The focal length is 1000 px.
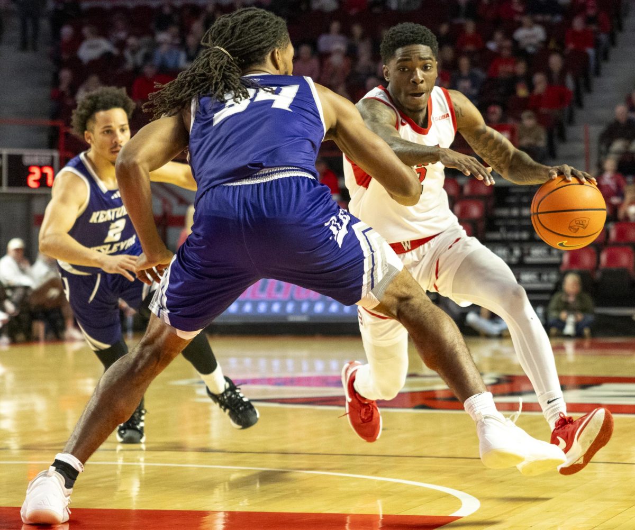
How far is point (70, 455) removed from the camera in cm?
363

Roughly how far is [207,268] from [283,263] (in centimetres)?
27

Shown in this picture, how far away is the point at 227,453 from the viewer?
5.16 metres

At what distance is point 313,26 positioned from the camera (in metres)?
19.0

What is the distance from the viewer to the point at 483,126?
16.2 ft

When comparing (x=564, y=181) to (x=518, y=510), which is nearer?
(x=518, y=510)

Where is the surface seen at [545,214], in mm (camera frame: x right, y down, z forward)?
(1028, -228, 4496)

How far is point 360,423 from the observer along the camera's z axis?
5207mm

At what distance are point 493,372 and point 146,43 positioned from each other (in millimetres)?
12627

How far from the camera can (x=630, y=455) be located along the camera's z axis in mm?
4852

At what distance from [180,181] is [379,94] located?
1337mm

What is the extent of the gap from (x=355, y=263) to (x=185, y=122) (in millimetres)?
831

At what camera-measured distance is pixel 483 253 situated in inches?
177

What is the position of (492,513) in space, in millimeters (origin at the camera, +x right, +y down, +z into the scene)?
(639, 907, 3646)

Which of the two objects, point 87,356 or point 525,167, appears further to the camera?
point 87,356

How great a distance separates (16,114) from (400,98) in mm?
16400

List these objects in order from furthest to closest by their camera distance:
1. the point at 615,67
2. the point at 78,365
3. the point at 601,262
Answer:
the point at 615,67, the point at 601,262, the point at 78,365

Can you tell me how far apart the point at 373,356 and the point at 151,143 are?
1.85 metres

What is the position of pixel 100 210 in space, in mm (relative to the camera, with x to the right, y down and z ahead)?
(-1243, -313, 5715)

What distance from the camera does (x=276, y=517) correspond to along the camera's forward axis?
362cm

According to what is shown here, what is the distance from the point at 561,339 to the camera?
13.1m

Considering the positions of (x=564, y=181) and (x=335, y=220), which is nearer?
(x=335, y=220)

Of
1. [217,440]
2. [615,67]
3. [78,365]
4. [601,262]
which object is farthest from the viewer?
[615,67]
